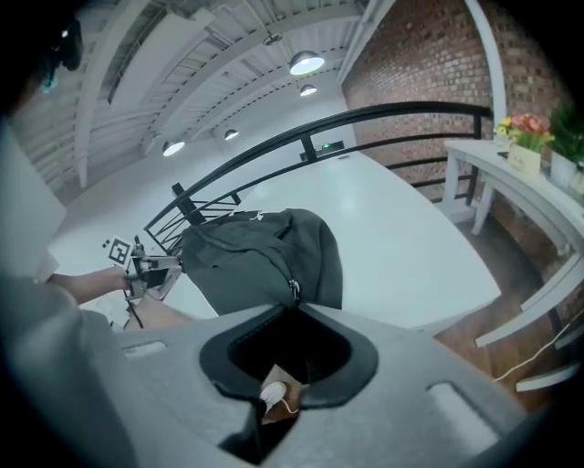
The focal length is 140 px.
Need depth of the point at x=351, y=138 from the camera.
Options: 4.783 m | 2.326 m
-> 4.783 m
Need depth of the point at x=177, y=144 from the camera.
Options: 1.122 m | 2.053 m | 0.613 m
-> 2.053 m
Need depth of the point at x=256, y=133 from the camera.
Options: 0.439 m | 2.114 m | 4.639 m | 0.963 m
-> 4.639 m
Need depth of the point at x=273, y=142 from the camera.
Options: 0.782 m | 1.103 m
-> 0.782 m
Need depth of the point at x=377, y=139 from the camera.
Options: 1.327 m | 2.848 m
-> 2.848 m
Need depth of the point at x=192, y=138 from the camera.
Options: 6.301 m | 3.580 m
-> 3.580 m
